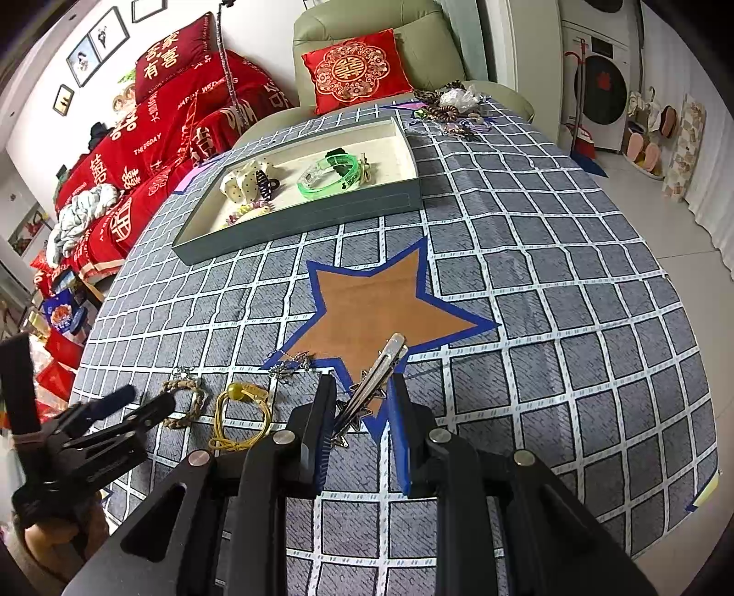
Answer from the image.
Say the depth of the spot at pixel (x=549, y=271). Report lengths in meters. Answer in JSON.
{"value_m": 0.18}

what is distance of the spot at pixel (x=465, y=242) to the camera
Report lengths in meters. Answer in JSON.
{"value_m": 0.22}

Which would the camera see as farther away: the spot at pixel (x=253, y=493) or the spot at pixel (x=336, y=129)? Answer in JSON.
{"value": "spot at pixel (x=336, y=129)"}

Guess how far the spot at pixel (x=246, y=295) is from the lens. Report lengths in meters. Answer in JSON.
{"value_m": 0.24}

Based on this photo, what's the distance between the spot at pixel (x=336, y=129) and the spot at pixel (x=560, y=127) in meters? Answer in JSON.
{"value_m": 1.34}

